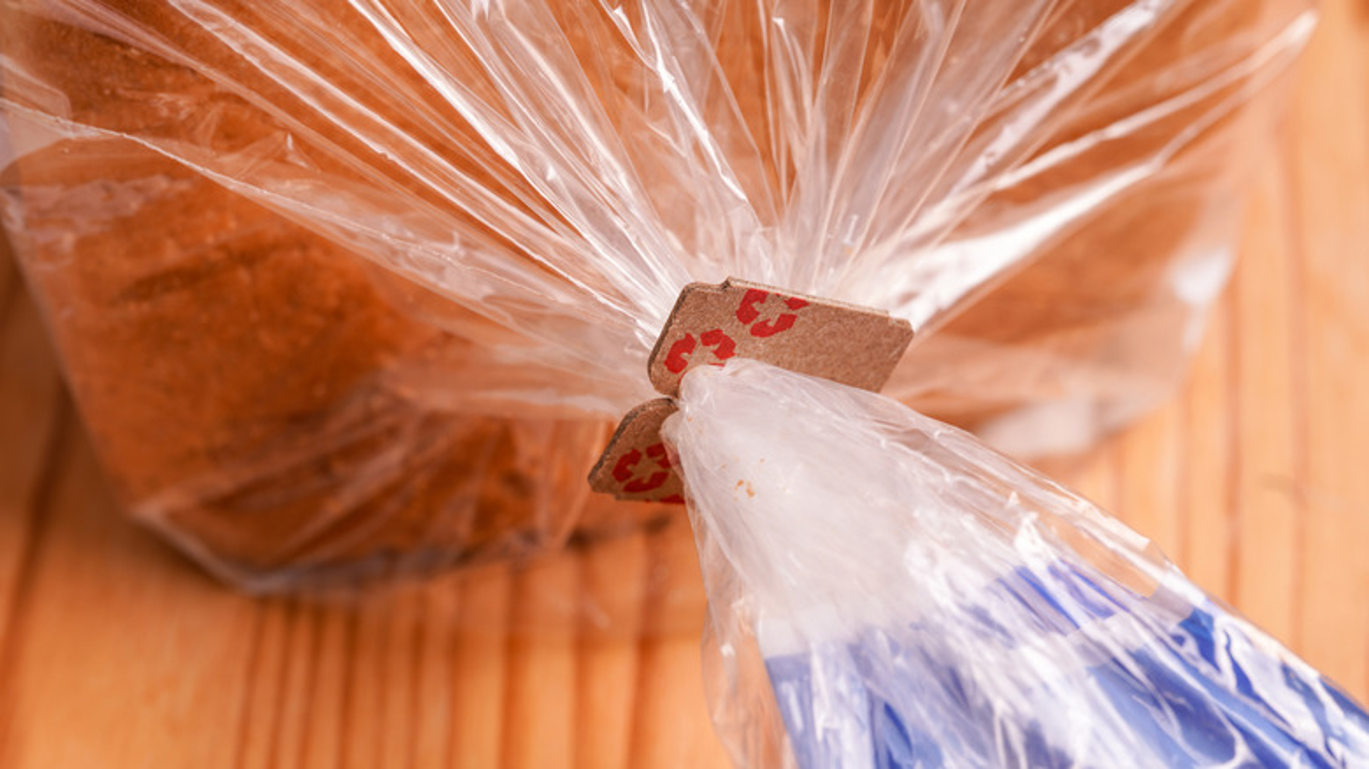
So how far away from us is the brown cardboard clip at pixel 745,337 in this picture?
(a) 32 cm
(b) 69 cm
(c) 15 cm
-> c
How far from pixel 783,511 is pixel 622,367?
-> 2 cm
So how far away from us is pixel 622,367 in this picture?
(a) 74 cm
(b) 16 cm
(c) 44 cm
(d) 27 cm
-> b
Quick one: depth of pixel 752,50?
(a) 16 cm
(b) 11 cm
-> a
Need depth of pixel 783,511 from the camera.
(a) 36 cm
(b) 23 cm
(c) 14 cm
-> c
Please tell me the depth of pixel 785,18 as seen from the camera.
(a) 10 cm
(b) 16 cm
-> b
